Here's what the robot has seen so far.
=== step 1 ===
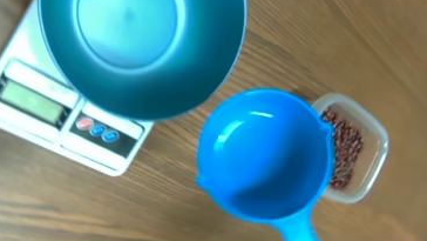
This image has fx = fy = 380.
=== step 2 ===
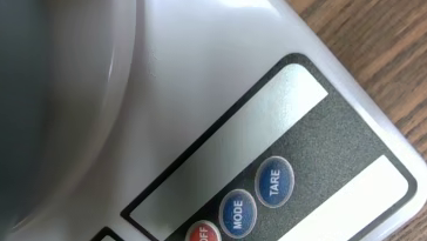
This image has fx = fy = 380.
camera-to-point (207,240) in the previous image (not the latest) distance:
19.5in
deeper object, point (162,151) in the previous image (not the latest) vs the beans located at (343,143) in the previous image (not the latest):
the beans located at (343,143) in the previous image (not the latest)
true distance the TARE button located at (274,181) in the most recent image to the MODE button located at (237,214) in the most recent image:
0.6in
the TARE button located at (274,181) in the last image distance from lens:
4.2in
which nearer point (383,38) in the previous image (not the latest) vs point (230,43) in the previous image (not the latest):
point (230,43) in the previous image (not the latest)
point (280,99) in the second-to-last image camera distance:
10.5in
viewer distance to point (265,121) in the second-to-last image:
10.9in
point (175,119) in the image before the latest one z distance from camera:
17.2in
